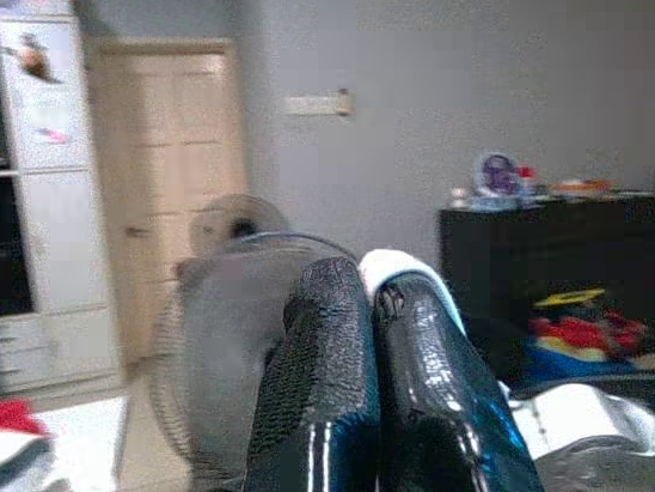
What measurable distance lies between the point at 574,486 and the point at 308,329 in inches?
12.49

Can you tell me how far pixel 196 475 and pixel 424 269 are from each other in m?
0.897

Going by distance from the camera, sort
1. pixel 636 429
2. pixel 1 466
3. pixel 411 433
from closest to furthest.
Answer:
1. pixel 411 433
2. pixel 636 429
3. pixel 1 466

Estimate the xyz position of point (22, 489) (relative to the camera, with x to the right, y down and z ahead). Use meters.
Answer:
(-0.280, 0.222, 0.442)

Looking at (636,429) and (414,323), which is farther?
(636,429)

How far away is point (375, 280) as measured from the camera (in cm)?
8.5

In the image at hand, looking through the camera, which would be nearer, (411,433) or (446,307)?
(411,433)

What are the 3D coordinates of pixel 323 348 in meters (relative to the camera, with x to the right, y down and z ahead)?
(-0.001, 0.014, 0.066)

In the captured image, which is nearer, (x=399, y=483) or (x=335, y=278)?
(x=399, y=483)

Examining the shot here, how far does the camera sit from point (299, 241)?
0.943 meters

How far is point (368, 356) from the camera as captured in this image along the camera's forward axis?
68 millimetres

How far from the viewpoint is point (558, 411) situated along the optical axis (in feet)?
1.045

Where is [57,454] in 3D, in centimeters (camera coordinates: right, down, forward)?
(-30.7, 23.7, 54.8)

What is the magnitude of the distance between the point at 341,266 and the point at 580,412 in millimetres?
292

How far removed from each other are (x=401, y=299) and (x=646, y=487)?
1.056ft

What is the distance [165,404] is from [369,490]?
82.7 cm

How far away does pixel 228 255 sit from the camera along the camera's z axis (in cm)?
90.5

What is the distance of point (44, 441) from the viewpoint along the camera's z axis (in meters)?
0.464

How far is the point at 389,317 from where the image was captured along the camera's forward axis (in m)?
0.075

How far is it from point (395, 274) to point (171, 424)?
32.41 inches

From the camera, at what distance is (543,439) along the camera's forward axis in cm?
31.0

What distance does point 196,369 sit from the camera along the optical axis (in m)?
0.819

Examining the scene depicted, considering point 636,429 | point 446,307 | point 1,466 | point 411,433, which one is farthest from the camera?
point 1,466
